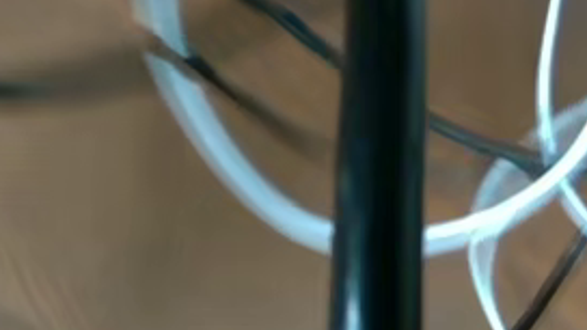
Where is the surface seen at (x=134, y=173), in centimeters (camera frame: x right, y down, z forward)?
(-10.2, 0.6, 45.6)

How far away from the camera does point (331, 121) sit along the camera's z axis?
1.325 feet

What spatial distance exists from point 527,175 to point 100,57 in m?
0.329

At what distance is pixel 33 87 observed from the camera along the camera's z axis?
54.6cm

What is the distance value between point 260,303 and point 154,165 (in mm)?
129

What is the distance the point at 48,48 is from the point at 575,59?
0.395m

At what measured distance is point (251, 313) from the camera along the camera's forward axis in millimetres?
373

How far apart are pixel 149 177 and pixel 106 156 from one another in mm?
45

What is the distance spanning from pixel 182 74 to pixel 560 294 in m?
0.284

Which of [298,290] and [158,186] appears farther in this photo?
[158,186]

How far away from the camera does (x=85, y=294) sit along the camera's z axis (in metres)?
0.432

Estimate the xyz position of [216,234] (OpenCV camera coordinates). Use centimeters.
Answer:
(-4.4, 4.0, 40.6)

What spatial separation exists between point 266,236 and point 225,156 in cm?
6.5

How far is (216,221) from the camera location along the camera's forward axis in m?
0.409

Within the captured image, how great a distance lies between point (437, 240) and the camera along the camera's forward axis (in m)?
0.343

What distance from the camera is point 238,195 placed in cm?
41.2

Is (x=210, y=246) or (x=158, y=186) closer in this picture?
(x=210, y=246)

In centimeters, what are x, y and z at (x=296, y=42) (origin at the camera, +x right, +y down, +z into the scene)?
(0.2, -7.7, 44.3)

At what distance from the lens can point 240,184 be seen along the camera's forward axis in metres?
0.414

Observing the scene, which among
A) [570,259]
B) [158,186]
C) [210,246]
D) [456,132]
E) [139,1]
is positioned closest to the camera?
[570,259]

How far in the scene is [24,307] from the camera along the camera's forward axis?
450 millimetres

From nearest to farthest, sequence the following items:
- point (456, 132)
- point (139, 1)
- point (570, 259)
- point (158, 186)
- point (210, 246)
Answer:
point (570, 259), point (456, 132), point (210, 246), point (158, 186), point (139, 1)
